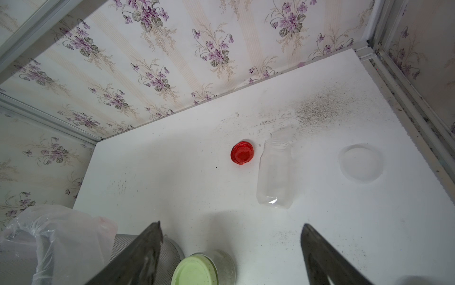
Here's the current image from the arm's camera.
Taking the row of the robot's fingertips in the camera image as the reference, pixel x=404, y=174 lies above it.
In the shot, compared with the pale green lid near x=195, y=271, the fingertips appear higher.
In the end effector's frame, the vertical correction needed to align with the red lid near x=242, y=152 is 5.3in down.
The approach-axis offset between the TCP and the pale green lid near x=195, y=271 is 3.4in.
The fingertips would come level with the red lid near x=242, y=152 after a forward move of 12.6in.
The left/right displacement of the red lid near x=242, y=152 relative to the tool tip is 1.3in to the right.
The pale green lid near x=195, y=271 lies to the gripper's left.
